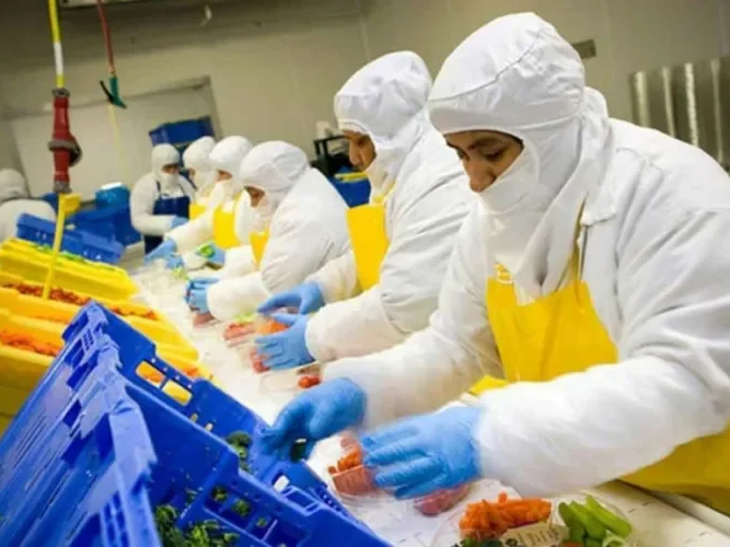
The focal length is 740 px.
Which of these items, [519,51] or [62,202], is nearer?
[519,51]

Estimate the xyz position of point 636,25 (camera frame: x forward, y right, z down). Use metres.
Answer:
(4.26, 1.57, -1.43)

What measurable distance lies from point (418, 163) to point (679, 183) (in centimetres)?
111

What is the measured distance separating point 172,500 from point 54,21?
3.05 ft

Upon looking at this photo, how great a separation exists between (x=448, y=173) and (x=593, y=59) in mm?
3082

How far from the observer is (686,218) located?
1063 millimetres

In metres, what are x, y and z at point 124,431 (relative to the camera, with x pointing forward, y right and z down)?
(0.82, -0.26, 0.17)

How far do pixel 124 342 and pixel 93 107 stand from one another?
5.51m

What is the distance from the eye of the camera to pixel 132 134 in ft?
22.1

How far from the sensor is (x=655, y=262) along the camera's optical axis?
1068 mm

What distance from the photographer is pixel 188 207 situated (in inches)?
244

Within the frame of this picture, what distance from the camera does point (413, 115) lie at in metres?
2.21

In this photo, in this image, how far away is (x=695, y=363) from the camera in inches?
39.3

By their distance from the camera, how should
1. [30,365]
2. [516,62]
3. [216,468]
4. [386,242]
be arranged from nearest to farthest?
[216,468], [516,62], [30,365], [386,242]

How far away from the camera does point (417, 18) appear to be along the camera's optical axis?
6453 millimetres

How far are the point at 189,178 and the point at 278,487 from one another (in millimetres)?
5338

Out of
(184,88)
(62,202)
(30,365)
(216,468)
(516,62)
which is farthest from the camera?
(184,88)

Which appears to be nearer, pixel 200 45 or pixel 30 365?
pixel 30 365

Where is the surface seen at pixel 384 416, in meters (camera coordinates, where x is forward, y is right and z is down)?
(1.47, 0.04, 0.28)

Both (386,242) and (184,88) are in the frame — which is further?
(184,88)

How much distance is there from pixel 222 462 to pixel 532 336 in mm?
620

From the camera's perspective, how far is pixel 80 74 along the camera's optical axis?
6248 mm

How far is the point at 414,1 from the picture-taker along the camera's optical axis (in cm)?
643
